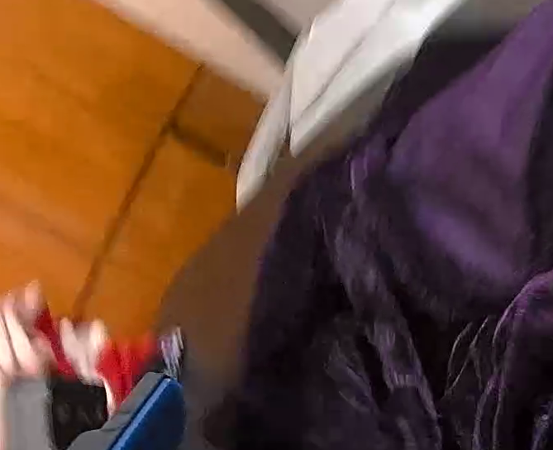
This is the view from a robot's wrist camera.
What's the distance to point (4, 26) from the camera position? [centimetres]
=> ~134.2 cm
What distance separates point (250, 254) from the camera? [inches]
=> ~24.6 in
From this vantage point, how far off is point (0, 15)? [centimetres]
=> ~134.5 cm
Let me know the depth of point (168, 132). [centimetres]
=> ~151.5 cm
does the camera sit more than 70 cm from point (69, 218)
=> yep
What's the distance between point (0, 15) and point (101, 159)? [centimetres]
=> ~61.7 cm
